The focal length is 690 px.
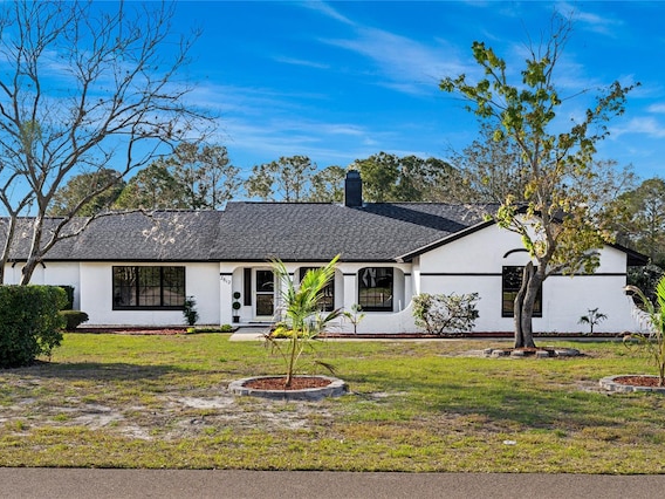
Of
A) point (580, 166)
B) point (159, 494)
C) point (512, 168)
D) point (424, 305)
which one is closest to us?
point (159, 494)

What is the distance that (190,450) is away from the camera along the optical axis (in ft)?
22.5

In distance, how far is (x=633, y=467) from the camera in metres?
6.44

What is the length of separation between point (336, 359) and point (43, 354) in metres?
6.00

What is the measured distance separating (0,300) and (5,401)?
3.07 meters

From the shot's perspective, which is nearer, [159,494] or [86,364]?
[159,494]

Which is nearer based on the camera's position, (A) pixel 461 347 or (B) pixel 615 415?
(B) pixel 615 415

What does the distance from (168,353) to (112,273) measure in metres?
9.37

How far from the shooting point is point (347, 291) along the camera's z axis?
23.1m

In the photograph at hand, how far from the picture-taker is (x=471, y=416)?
8.59m

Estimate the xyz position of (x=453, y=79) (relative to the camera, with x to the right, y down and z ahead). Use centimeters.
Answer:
(274, -385, 1563)

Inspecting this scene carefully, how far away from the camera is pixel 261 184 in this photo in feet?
176

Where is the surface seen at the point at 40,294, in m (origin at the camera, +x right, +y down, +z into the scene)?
(-5.28, 0.82, 12.37)

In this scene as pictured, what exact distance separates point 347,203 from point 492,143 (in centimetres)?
1458

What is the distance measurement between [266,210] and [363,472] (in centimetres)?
2175

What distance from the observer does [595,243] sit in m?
15.8

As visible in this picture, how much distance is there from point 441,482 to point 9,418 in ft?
17.6

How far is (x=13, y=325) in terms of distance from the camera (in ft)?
39.7

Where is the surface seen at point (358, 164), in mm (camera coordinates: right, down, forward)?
(1930, -6229, 50603)

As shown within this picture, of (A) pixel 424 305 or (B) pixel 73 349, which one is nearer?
(B) pixel 73 349

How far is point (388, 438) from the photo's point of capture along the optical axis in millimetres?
7414

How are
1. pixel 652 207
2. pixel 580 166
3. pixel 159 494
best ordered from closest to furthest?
1. pixel 159 494
2. pixel 580 166
3. pixel 652 207

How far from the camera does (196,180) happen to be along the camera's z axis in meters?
48.9
